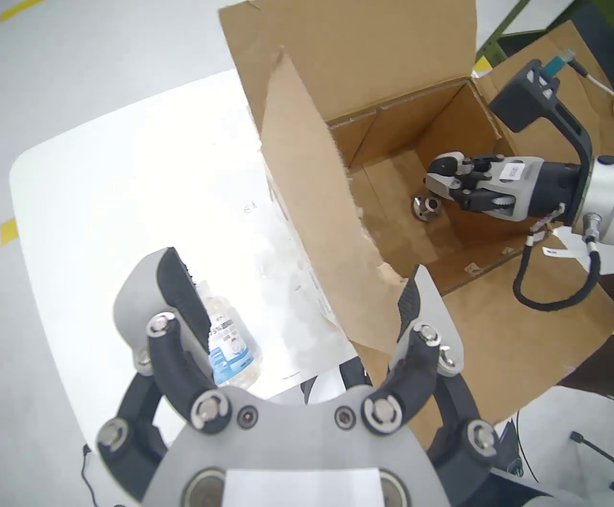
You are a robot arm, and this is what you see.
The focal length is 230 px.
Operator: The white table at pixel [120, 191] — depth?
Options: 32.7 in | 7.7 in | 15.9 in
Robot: 15.9 in
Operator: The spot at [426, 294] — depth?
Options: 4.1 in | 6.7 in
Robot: 4.1 in
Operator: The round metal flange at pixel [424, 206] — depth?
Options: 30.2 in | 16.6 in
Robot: 16.6 in
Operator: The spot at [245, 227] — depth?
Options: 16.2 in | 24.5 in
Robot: 16.2 in
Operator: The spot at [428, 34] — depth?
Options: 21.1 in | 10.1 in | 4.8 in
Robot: 10.1 in
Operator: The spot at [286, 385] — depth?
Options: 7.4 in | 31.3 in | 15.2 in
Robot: 15.2 in
